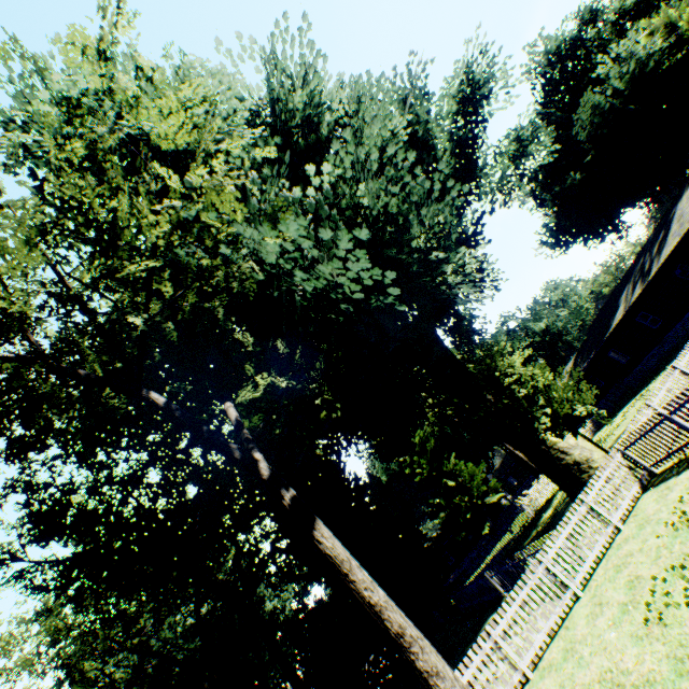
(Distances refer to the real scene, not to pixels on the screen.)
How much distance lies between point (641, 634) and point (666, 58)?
43.9 meters

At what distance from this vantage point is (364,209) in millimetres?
15961

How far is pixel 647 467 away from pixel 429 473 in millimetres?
37446

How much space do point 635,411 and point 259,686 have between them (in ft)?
158

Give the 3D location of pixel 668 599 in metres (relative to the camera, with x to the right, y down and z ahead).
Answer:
(5.83, 4.58, 6.20)

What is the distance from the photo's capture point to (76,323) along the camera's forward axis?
8.46 metres

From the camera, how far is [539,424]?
15.1 metres

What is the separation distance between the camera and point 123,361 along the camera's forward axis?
9523 millimetres

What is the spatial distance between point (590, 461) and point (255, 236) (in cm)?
1829

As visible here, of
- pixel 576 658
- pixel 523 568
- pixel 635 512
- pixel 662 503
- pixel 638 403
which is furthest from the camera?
pixel 638 403

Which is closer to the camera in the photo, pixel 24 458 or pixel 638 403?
pixel 24 458

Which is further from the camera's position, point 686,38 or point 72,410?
point 686,38

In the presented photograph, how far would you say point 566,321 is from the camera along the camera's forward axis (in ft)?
210

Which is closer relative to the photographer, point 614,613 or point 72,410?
point 614,613

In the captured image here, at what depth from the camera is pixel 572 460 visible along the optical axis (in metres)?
17.3

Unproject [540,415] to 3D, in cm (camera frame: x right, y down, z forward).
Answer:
(855, 307, 1500)

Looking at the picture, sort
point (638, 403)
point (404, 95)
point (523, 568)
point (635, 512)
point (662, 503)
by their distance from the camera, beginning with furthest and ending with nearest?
1. point (404, 95)
2. point (638, 403)
3. point (523, 568)
4. point (635, 512)
5. point (662, 503)

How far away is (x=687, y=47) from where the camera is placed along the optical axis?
26.2 meters

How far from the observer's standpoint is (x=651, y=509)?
378 inches

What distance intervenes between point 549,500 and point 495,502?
16.9m

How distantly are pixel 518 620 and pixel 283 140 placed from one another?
23164 mm

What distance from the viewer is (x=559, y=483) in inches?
721

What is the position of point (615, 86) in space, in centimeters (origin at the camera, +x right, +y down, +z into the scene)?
(2413, -2298, 3070)
